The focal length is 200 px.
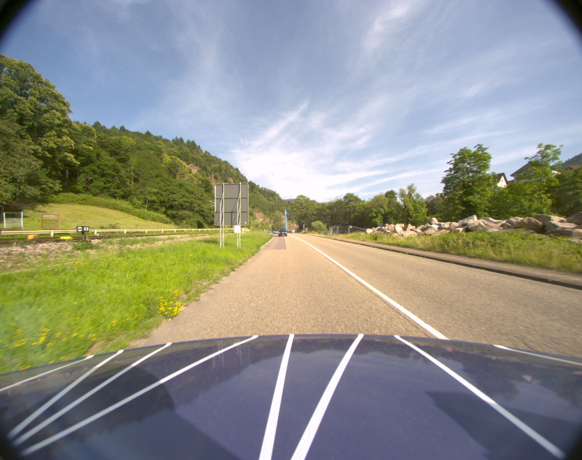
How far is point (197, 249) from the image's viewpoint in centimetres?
1258

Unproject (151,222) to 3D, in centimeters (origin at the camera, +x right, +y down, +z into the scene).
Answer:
(-3322, -237, 4815)

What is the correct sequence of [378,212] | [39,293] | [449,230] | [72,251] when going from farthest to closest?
[378,212] > [449,230] > [72,251] > [39,293]

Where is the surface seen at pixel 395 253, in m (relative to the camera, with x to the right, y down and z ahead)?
(6.09, 1.27, 12.09)

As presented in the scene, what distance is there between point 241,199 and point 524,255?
14193mm

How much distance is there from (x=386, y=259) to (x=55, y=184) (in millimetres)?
61976

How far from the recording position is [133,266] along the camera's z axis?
7106 millimetres

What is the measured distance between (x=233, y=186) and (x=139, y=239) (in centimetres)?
833

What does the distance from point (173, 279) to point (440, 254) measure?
39.2ft

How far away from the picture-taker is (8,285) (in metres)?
4.63

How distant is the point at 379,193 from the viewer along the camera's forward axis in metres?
47.5

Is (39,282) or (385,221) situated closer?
(39,282)

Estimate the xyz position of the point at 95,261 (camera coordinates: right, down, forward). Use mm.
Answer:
(-7988, 1190, 8308)

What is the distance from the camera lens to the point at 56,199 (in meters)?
40.4

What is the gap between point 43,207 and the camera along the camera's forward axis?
3550 cm

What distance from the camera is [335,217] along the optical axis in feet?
248

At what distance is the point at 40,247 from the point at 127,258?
4533 millimetres

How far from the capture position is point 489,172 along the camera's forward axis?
3107 centimetres

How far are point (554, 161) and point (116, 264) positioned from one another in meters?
40.3

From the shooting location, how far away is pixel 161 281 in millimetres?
5482

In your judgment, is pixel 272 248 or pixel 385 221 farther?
pixel 385 221

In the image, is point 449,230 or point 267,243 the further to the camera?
point 267,243

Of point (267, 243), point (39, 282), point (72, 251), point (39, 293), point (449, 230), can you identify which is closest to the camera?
point (39, 293)
